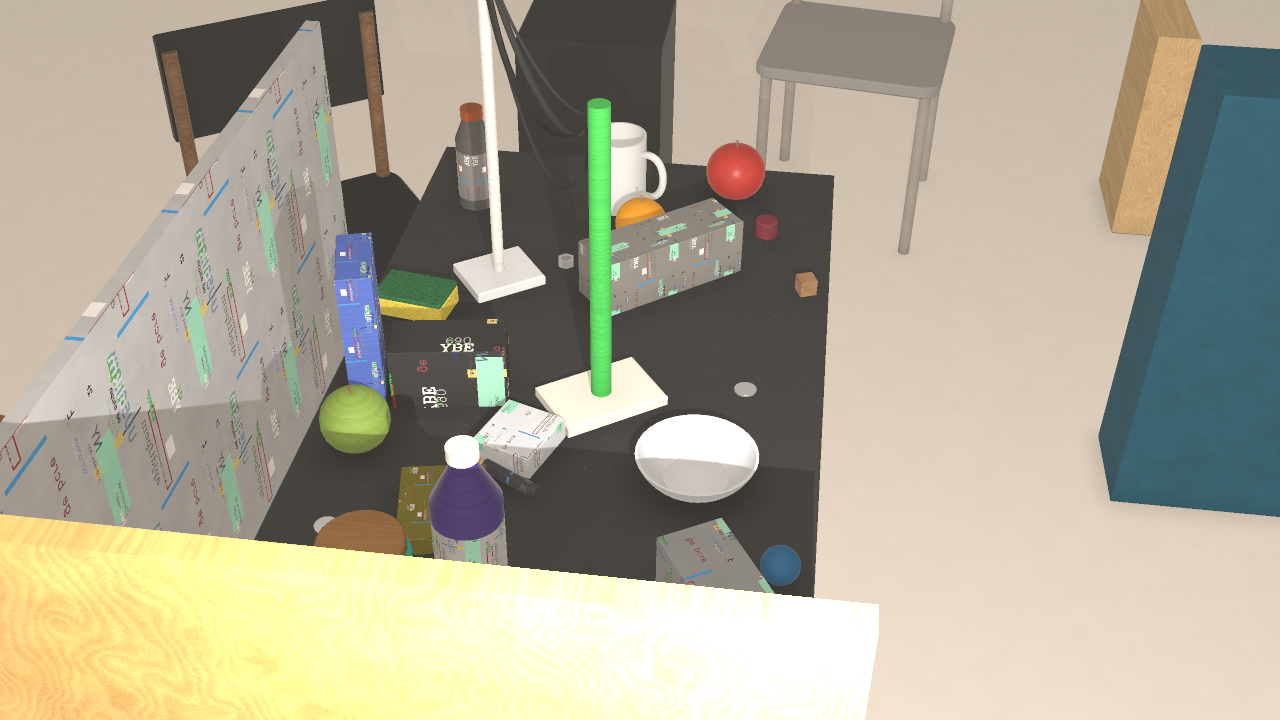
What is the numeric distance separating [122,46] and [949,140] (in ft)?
8.436

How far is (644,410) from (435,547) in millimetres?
378

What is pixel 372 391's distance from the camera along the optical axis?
1.547 meters

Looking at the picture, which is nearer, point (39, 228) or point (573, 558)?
point (573, 558)

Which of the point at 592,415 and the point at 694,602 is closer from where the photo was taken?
the point at 694,602

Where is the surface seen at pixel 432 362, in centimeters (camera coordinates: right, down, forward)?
(-22.8, 0.3, 158.8)

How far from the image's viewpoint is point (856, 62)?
3.457 meters

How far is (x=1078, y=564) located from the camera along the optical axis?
276.9cm

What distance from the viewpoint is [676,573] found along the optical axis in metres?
1.329

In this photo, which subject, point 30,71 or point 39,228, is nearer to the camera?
point 39,228

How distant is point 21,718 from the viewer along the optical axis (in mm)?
880

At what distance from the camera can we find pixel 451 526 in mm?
1277

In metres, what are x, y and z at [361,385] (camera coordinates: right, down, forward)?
(-0.300, 0.027, 1.554)

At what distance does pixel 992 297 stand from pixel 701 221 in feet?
6.058

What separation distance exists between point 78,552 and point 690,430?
86.2cm

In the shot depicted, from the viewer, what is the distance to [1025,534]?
9.294 ft

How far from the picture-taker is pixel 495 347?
158.9 centimetres
